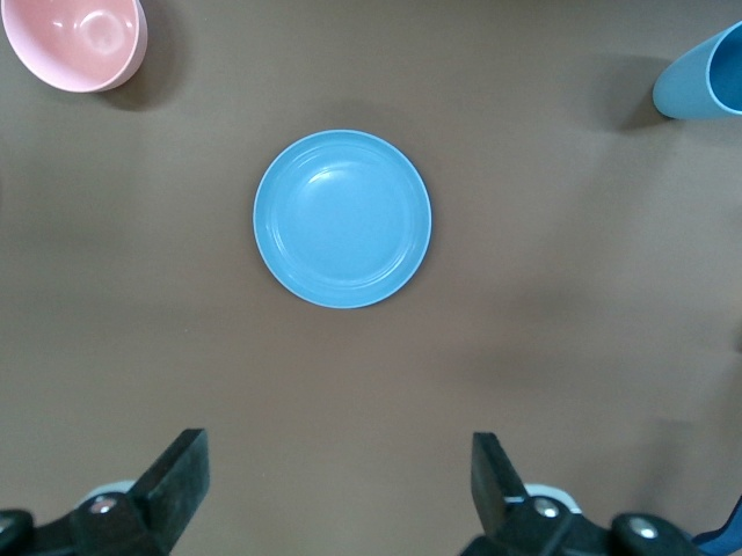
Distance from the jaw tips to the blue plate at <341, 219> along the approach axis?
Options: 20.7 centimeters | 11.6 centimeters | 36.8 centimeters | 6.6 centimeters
36.8 centimeters

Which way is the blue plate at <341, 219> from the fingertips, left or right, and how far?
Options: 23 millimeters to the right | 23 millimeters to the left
23 millimeters to the left

